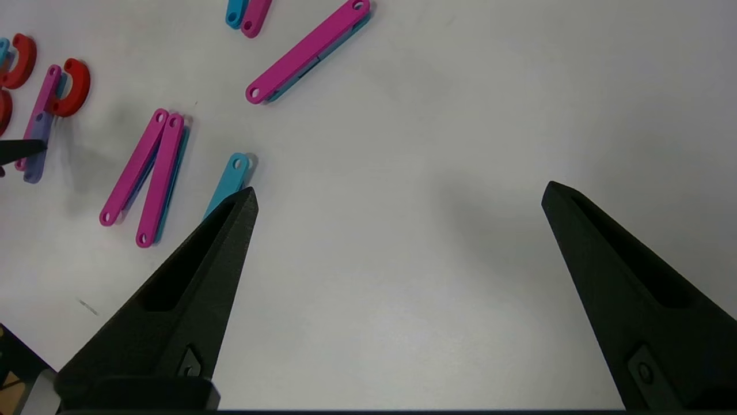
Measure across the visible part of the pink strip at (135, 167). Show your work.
True size ≈ 13.2 cm
Edge pixels: (104, 225), (166, 110)
Apparent size = √((166 - 104)² + (225 - 110)²) = 131 px
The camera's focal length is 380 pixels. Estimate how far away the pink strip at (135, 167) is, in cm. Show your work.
Distance from the camera = focal length · true size / apparent size = 380 · 13.2 / 131 = 38.3 cm
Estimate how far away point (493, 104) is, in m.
0.27
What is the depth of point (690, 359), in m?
0.07
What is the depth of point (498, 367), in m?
0.24
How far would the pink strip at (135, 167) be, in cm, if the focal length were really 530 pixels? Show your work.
Distance from the camera = focal length · true size / apparent size = 530 · 13.2 / 131 = 53.4 cm
